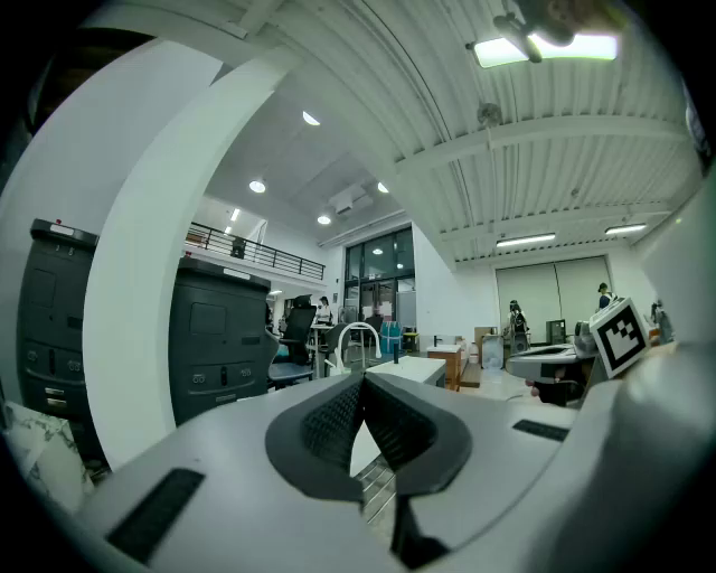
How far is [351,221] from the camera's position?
6662 mm

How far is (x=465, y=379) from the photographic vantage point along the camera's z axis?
2.673 m

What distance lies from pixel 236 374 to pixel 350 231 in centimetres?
654.8

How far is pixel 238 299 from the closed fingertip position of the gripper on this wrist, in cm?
83.4

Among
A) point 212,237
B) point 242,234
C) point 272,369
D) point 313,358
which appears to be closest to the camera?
point 272,369

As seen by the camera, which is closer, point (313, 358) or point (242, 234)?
point (313, 358)

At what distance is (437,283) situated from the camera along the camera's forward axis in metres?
4.689

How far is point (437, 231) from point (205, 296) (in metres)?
3.401

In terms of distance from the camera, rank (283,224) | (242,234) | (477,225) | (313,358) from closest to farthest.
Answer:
(313,358), (477,225), (242,234), (283,224)

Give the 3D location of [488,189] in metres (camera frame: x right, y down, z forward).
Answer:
(1.803, -1.406, 1.827)

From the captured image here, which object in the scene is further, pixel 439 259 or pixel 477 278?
pixel 439 259

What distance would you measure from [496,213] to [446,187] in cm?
110.4

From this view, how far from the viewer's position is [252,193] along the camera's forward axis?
4.873 meters

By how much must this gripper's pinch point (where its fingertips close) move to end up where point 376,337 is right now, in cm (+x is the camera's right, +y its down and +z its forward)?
(7.8, 19.5, 74.4)

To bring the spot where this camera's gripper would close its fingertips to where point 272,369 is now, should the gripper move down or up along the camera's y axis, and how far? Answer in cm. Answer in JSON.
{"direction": "down", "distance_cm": 55.8}

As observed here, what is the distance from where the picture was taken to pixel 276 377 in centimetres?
99.3

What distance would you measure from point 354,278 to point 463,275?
13.407ft

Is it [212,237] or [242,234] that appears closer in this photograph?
[212,237]

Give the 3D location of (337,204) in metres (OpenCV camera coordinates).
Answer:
(-0.804, -3.048, 5.609)

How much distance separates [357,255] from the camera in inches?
274.54

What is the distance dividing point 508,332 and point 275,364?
4752 mm

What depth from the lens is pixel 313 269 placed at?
7405 mm

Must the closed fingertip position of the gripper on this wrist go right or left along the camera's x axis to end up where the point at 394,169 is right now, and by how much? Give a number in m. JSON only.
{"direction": "right", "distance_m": 0.374}

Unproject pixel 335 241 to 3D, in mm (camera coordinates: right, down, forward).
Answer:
(-1093, -2138, 7230)

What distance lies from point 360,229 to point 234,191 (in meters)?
4.816

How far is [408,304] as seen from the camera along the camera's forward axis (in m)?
5.363

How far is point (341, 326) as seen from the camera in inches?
91.44
